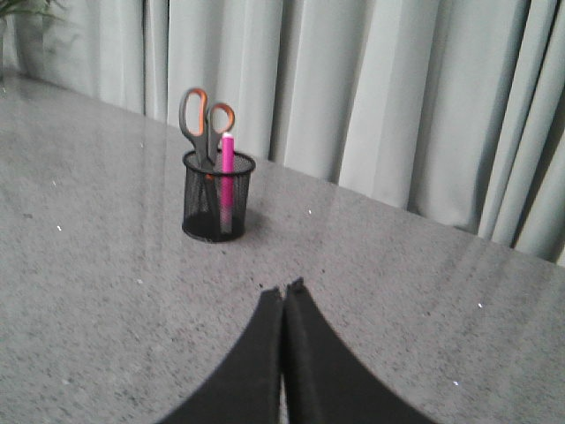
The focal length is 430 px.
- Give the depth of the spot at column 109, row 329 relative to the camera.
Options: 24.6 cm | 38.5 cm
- 38.5 cm
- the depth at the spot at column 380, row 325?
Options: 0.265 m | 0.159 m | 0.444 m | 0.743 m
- 0.444 m
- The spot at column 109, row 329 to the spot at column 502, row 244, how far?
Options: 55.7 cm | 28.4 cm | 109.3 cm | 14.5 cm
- 55.7 cm
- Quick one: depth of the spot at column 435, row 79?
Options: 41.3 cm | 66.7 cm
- 66.7 cm
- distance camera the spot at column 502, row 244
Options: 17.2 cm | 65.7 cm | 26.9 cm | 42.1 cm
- 65.7 cm
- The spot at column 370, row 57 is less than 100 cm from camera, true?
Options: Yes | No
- Yes
